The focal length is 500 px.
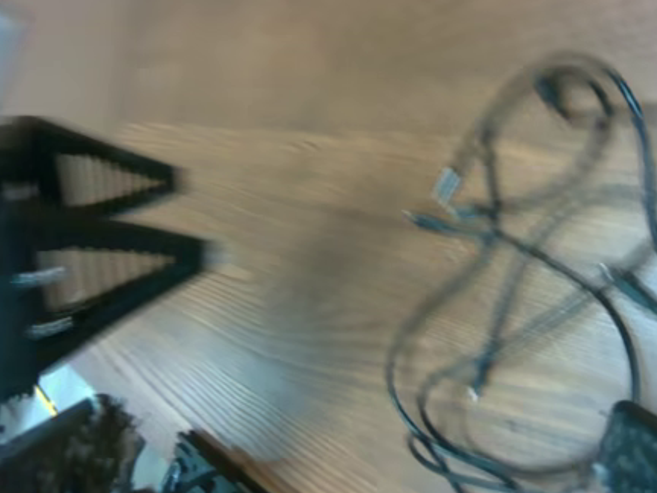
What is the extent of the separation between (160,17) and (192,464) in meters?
0.675

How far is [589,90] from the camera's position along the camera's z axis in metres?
0.326

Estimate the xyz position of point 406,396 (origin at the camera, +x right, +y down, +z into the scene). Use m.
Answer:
(0.065, 0.123, 0.403)

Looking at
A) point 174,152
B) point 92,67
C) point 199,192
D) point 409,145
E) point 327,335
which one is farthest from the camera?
point 92,67

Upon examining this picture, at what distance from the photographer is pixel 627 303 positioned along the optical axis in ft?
0.968

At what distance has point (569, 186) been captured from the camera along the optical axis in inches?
12.94

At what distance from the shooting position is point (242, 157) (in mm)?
606

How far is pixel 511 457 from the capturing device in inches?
13.22

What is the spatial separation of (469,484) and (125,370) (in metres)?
0.561

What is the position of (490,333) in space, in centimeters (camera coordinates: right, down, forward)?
(12.1, 6.5, 35.8)

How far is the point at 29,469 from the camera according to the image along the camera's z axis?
0.071 metres

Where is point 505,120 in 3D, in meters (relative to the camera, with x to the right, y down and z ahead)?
(0.137, -0.097, 0.368)

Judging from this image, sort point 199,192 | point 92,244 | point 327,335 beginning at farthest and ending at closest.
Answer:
1. point 199,192
2. point 327,335
3. point 92,244

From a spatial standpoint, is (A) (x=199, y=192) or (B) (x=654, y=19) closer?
(B) (x=654, y=19)

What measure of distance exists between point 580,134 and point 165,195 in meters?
0.275

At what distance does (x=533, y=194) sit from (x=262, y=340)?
0.323 m

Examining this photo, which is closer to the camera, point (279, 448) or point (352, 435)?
point (352, 435)

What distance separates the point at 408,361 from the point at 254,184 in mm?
285

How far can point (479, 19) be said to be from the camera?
1.297ft

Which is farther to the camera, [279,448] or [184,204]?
[184,204]

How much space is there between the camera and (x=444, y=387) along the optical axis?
0.380 metres

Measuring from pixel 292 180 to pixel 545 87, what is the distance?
0.276 m

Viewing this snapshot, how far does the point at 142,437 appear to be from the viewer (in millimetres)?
696
